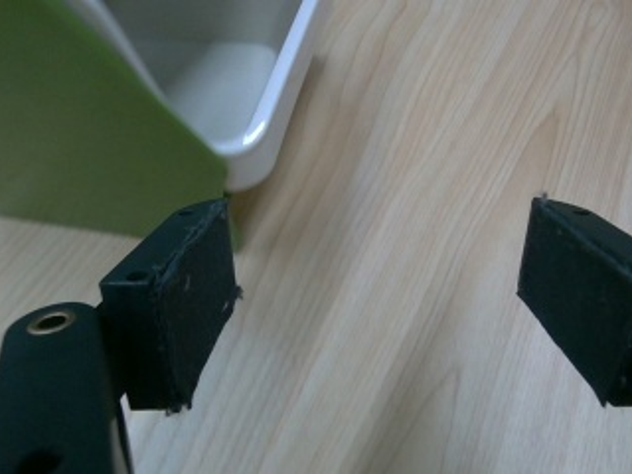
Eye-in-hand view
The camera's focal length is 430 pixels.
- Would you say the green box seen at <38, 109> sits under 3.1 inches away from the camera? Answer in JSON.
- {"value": false}
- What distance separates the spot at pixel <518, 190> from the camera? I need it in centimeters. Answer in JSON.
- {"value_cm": 19.4}
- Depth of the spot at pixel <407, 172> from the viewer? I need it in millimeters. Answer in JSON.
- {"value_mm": 207}
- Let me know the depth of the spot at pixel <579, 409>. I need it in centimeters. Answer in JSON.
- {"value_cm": 14.5}
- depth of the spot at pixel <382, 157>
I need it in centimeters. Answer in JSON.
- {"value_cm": 21.4}
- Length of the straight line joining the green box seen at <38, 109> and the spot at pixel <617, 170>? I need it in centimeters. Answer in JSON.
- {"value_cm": 23.5}
